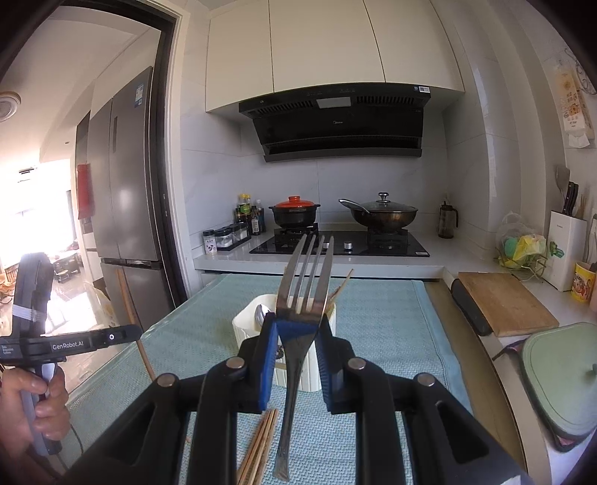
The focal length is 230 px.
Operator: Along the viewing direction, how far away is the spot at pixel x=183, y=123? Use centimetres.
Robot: 80.3 cm
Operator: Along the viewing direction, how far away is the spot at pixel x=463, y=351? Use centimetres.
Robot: 37.0 cm
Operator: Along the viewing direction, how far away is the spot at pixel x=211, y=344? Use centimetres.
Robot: 48.7 cm
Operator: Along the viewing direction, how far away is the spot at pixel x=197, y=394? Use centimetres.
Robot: 6.5 cm
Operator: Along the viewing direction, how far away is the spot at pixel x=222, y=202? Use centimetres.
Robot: 117.9 cm
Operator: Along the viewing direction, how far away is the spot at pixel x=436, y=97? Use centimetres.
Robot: 73.5 cm
